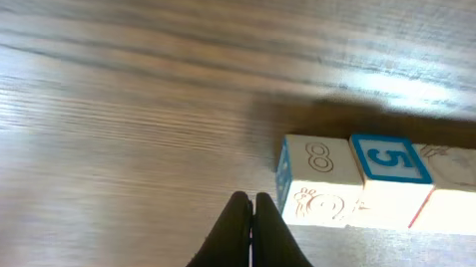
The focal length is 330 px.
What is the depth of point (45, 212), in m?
0.193
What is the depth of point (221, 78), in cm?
14.2
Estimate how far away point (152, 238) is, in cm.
20.7
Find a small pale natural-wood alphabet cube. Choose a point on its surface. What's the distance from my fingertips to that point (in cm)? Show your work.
Where the fingertips would meet: pixel (248, 208), depth ≈ 9.5 cm
Small pale natural-wood alphabet cube: pixel (319, 184), depth ≈ 13.4 cm
Ahead = object depth - fingertip depth = 13.4 - 9.5 = 3.9 cm
Right of the fingertips ≈ 2.9 cm
Down from the fingertips ≈ 0.5 cm
Total distance = √(ahead² + right² + down²) = √(3.9² + 2.9² + 0.5²) = 4.9 cm
